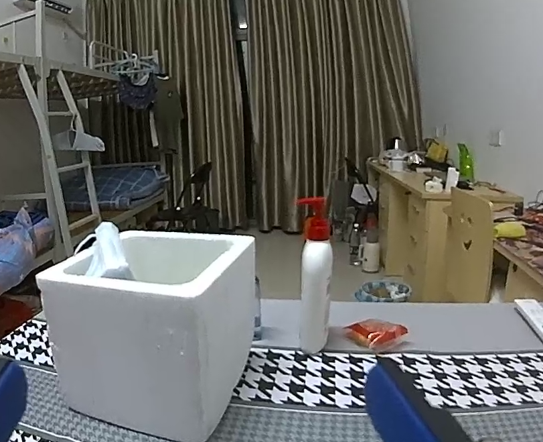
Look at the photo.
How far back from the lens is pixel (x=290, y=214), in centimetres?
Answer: 396.8 cm
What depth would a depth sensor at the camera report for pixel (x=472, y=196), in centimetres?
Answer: 119.2 cm
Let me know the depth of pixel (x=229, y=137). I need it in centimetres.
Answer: 391.8 cm
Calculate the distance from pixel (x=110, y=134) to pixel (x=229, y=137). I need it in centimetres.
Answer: 127.2 cm
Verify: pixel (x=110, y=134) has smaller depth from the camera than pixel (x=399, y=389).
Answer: No
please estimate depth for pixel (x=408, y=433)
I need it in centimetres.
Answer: 8.7 cm
